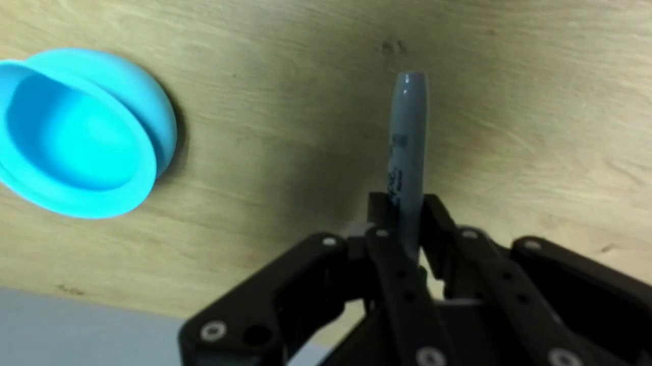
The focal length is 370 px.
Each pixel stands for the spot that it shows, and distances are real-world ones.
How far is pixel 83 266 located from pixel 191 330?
13.89 inches

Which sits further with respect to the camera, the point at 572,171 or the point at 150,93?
the point at 572,171

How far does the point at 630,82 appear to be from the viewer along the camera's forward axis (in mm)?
278

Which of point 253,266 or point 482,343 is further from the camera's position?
point 253,266

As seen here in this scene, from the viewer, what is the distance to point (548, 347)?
0.072 metres

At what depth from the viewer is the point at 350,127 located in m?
0.296

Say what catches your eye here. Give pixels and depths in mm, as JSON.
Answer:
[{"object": "marker", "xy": [408, 132], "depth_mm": 152}, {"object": "pot", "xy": [81, 137], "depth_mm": 259}]

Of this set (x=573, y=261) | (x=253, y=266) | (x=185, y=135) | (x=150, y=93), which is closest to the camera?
(x=573, y=261)

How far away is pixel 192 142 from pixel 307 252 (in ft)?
0.720

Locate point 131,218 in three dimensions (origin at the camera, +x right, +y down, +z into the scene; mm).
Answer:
(-179, 32, 340)

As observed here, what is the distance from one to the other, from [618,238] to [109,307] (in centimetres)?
51.8

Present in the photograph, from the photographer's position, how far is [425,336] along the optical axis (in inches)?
2.91

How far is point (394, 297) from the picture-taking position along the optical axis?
0.290 feet

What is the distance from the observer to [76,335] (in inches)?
14.40

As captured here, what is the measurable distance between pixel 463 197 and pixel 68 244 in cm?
36.8

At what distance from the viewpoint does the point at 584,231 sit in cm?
35.8

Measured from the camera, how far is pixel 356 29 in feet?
0.838

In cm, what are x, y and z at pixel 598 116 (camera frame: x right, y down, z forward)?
(21.2, -5.3, 29.4)
